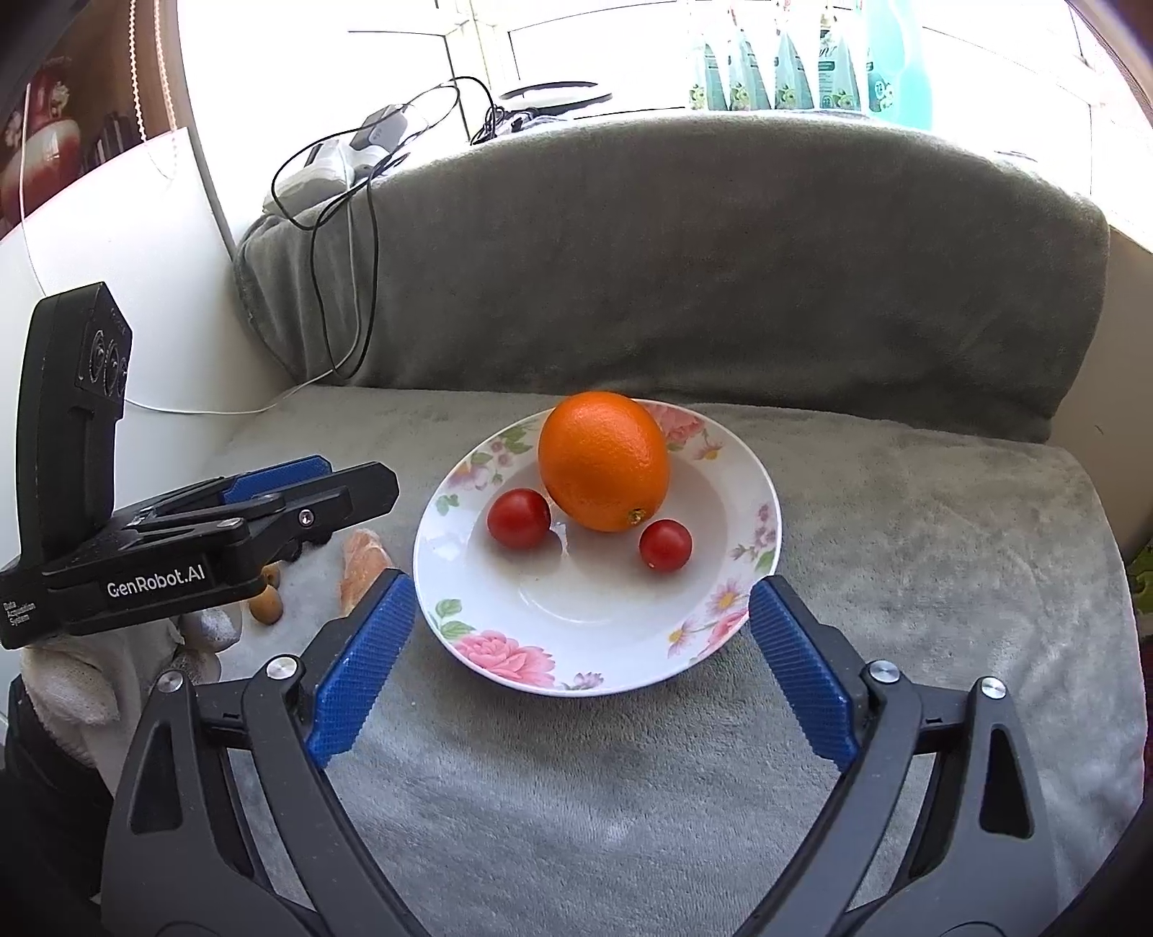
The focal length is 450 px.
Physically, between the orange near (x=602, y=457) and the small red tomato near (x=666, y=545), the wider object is the orange.
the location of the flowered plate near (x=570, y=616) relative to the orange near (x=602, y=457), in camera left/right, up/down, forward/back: 1.5 cm left, 7.5 cm down and 0.1 cm forward
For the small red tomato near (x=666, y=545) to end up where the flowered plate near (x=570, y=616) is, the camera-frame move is 4.4 cm left, 3.5 cm down and 0.3 cm forward.
